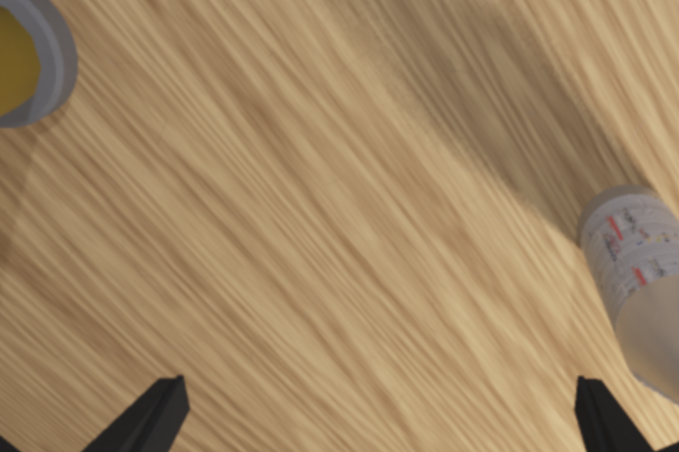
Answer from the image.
Left or right of the gripper: the bottle at column 673, row 317?
=> Right
Horizontally speaking, is the surface at column 202, row 362 right of the tool tip? Write 1 for yes and 0 for no.
=> 0
Can you see if the surface at column 184, row 66 is left of the fingertips? Write 1 for yes and 0 for no.
=> 1
Ignoring left-right and up-down, how far ahead of the fingers along the tool axis is the bottle at column 673, row 317, in centimeters?
=> 16.5 cm
